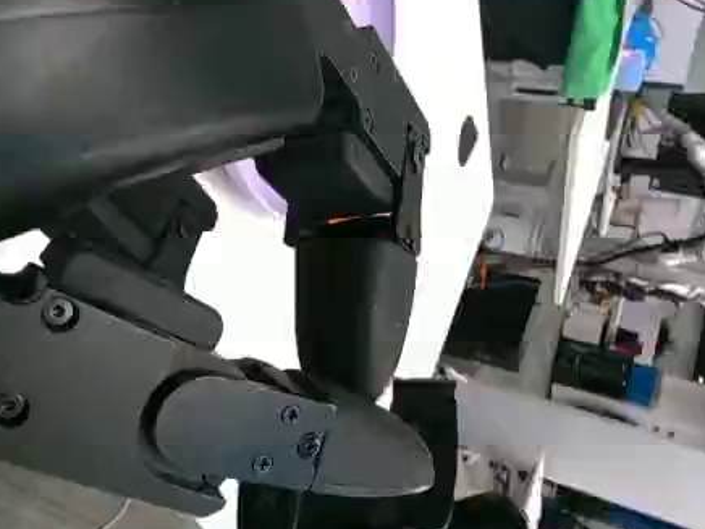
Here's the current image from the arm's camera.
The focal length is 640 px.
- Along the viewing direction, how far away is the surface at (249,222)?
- Approximately 35.9 centimeters.
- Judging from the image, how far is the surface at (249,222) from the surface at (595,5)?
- Approximately 71.3 centimeters.
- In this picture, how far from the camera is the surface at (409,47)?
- Around 52.5 centimeters.
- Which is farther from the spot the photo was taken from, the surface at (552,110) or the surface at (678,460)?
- The farther one is the surface at (678,460).
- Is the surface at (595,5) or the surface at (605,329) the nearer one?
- The surface at (595,5) is nearer the lens.
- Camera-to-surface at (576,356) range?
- Depth: 352.0 centimeters.
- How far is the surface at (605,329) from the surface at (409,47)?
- Approximately 335.2 centimeters.
